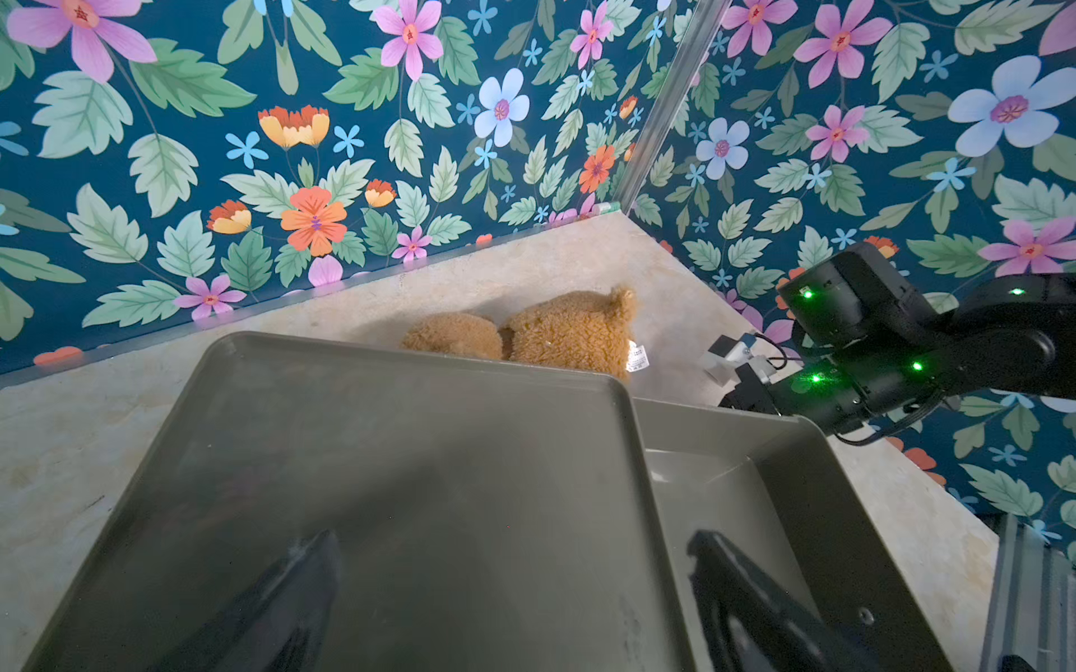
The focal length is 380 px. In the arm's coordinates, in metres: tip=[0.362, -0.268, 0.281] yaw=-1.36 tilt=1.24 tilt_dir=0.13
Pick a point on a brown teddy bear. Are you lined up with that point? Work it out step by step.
Brown teddy bear: at (573, 332)
Going straight down, the gripper lands at: (486, 601)
Gap right in the picture ≈ 0.079 m
Gap up in the picture ≈ 0.213 m
Picture right, in the arm's axes = (cos(yaw), sin(yaw)) = (cos(-1.36), sin(-1.36)) = (0.209, -0.978)
Picture up, in the arm's axes = (-sin(yaw), cos(yaw)) = (0.978, 0.209)
Move = gap right × picture right + gap up × picture up = 0.079 × (0.209, -0.978) + 0.213 × (0.978, 0.209) = (0.225, -0.033) m
New position = tip + move = (0.362, -0.268) + (0.225, -0.033) = (0.587, -0.301) m
Length of the move = √(0.225² + (-0.033)²) = 0.227 m
Lined up (within 0.02 m)? 0.227 ≥ 0.02, so no
